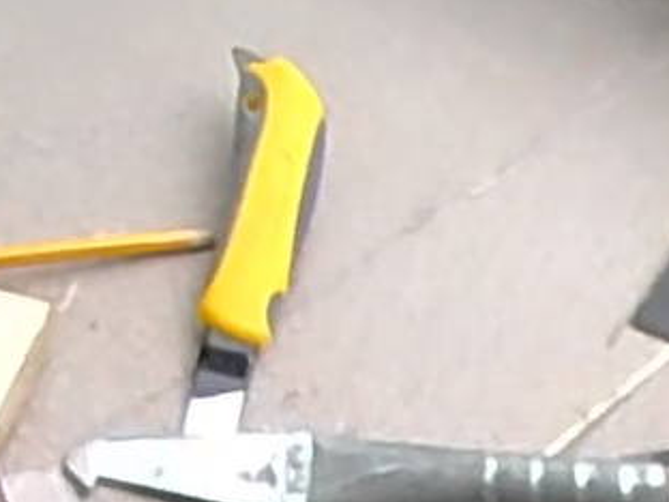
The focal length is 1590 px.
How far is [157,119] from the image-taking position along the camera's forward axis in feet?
2.280

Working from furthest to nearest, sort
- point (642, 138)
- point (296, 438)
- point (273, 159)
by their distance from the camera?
point (642, 138) > point (273, 159) > point (296, 438)

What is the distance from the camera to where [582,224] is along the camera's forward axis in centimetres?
67.5

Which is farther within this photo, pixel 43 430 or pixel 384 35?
pixel 384 35

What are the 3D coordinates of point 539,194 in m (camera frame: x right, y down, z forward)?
(0.088, -0.025, 0.687)

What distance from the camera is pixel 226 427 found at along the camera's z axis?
57.5cm

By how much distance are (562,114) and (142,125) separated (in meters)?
0.191

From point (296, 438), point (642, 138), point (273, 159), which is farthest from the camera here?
point (642, 138)

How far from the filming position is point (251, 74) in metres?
0.677

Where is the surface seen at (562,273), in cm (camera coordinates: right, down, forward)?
(9.3, 0.9, 65.3)

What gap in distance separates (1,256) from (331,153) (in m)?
0.152

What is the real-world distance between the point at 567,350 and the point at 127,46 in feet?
0.827

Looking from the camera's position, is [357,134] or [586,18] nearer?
[357,134]

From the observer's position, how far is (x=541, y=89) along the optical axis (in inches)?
28.94

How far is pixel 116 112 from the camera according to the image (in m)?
0.699

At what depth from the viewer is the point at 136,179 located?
2.204ft

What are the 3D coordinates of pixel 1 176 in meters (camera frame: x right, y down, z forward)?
(-0.141, -0.031, 0.667)

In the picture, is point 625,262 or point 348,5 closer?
point 625,262

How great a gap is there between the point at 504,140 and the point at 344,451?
20.4 cm

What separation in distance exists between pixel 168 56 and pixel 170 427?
0.684 ft

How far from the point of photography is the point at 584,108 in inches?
28.68

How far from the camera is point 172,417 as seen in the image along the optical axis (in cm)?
58.6

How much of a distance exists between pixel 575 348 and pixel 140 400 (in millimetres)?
171
